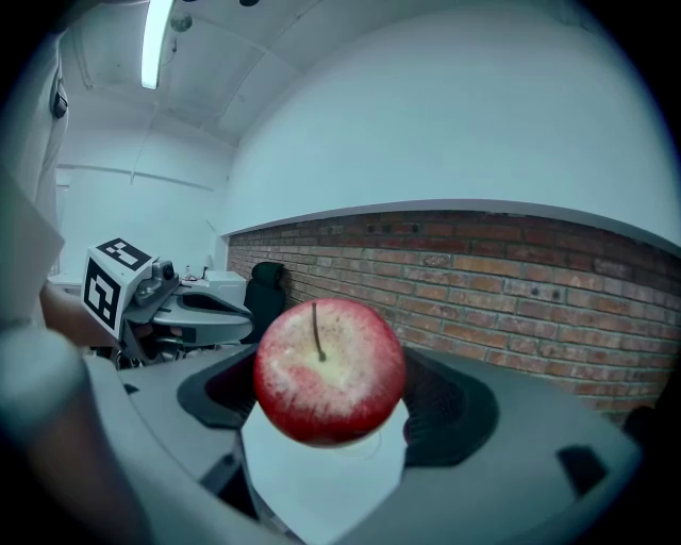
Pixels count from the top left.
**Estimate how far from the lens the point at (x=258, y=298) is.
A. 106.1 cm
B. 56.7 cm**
A

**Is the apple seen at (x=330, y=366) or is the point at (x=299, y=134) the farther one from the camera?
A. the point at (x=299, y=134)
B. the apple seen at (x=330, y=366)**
A

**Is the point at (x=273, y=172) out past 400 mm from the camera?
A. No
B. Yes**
B

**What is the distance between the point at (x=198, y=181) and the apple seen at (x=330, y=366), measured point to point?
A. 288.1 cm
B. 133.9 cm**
A

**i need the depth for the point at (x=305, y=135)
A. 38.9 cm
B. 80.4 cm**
B

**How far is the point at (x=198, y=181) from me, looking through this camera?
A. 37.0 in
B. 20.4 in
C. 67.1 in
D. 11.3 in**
C

